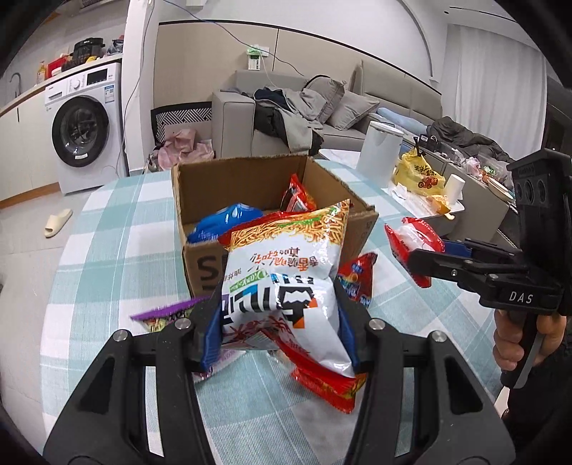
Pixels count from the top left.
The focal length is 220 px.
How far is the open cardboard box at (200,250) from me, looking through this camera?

around 15.9 cm

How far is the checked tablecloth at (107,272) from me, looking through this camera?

around 22.5 cm

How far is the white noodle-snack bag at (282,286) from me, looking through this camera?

around 8.0 cm

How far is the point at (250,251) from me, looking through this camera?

around 9.7 cm

